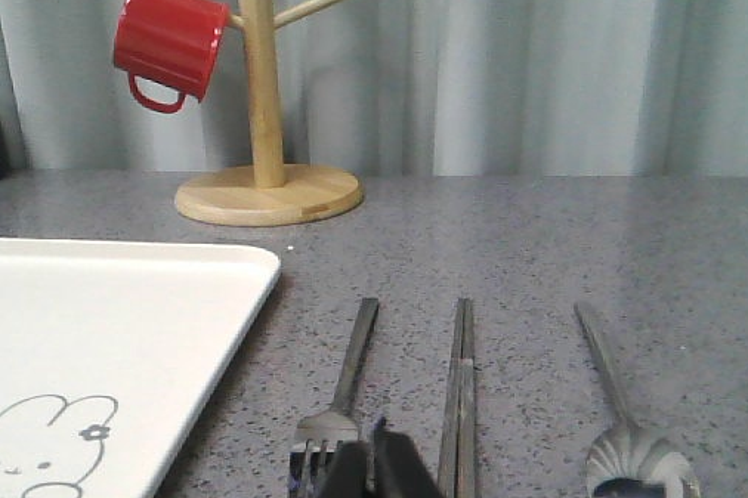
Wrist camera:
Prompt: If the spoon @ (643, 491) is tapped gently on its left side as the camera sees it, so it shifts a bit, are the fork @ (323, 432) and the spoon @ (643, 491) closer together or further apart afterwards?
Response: further apart

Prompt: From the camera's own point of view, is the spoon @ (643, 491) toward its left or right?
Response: right

